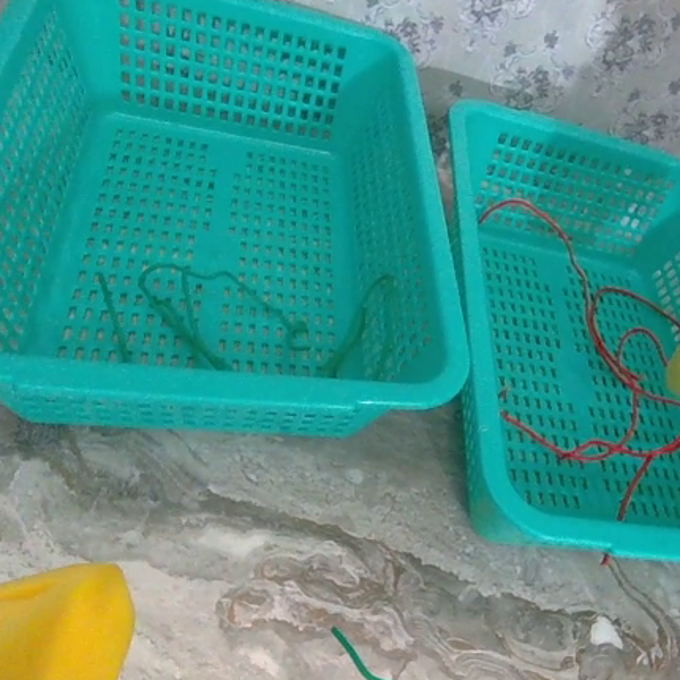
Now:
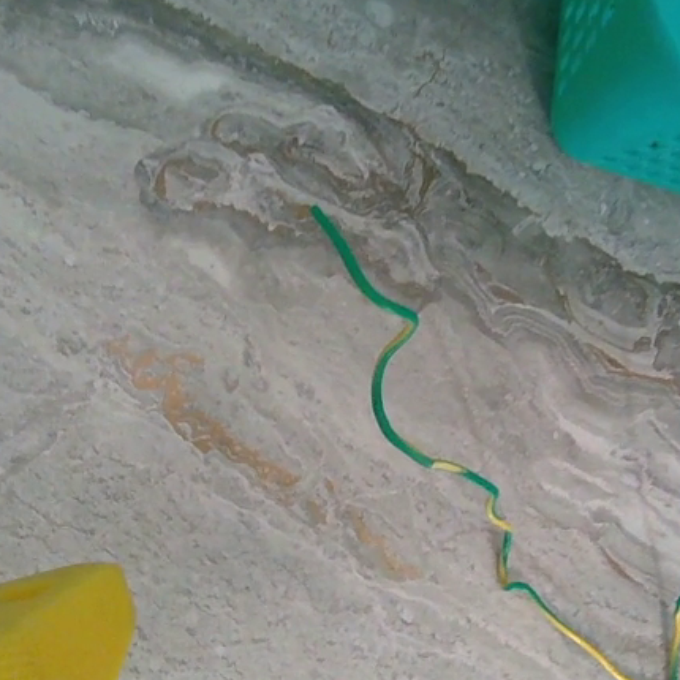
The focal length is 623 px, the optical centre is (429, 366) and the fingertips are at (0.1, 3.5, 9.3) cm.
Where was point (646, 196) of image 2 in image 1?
[546, 554]
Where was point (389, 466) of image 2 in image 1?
out of view
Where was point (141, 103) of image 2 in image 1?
[218, 563]
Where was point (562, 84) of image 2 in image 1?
[471, 498]
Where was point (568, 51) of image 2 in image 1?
[471, 481]
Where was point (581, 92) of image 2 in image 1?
[481, 509]
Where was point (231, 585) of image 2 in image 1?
out of view
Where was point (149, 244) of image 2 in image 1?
[226, 655]
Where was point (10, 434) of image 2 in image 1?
out of view
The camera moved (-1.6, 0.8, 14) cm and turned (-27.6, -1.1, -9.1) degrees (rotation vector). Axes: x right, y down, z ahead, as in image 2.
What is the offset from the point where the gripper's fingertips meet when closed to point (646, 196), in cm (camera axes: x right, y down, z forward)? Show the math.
Same point in image 1: (546, 554)
Lens distortion: small
Corrected for the turn = (546, 554) rotated by (27.6, 1.1, 9.1) degrees = (548, 265)
Parallax in x = 548 - 646 = -98 px
Pixels from centre = 548 - 429 = 119 px
Depth = (focal length * move right - pixels from centre * move ahead) / parallax = (623 * (-1.6) - 119 * 14) / (-98) = (-996.8 - 1666) / (-98) = -2662.8 / (-98) = 27.2 cm
Right of the camera = (x - centre x) * depth / focal length = (646 - 429) * 27.2 / 623 = 9.5 cm
Down from the camera = (y - centre y) * depth / focal length = (196 - 366) * 27.2 / 623 = -7.4 cm
Offset = (right, down, depth) - fingertips = (9.5, -7.4, 27.2) - (0.1, 3.5, 9.3) = (9.4, -10.9, 17.9) cm
Would the fingertips close on that exact spot? no
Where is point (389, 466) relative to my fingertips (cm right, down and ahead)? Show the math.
Same point in image 1: out of view, so can't triangulate
Estimated depth: about 21.5 cm
Right of the camera = (x - centre x) * depth / focal length = (389 - 429) * 21.5 / 623 = -1.4 cm
Down from the camera = (y - centre y) * depth / focal length = (466 - 366) * 21.5 / 623 = 3.5 cm
Offset = (right, down, depth) - fingertips = (-1.4, 3.5, 21.5) - (0.1, 3.5, 9.3) = (-1.5, 0.0, 12.2) cm
Would the fingertips close on that exact spot? no
